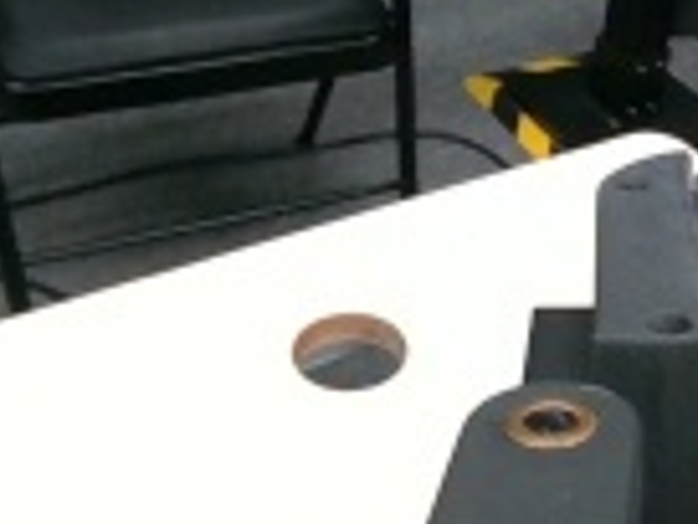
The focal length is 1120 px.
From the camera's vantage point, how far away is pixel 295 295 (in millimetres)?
535

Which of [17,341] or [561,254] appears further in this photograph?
[561,254]

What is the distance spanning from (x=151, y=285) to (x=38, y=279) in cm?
103.2

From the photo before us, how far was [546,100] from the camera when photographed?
1.77 m

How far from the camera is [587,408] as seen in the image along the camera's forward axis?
0.236ft

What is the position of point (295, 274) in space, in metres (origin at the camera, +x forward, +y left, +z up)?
(0.548, 0.022, -0.006)

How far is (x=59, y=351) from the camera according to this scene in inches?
20.14

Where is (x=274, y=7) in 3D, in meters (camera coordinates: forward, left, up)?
(1.176, 0.070, 0.258)

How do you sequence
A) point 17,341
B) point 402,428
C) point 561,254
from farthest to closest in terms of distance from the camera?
1. point 561,254
2. point 17,341
3. point 402,428

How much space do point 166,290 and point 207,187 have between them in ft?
3.80

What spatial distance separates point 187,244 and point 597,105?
66.5 cm

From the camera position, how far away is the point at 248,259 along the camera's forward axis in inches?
21.93

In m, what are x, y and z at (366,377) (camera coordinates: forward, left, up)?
(0.493, -0.010, -0.049)

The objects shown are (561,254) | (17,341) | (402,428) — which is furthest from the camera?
(561,254)

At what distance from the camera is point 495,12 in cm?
210.0

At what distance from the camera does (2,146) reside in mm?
1766

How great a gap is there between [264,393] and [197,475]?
0.05m

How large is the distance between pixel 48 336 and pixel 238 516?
0.13m

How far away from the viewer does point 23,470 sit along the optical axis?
1.516ft

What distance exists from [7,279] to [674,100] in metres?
0.98

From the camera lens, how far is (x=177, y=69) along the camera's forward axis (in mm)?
1134

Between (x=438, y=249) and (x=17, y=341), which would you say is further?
(x=438, y=249)

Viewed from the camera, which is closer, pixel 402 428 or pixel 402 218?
pixel 402 428
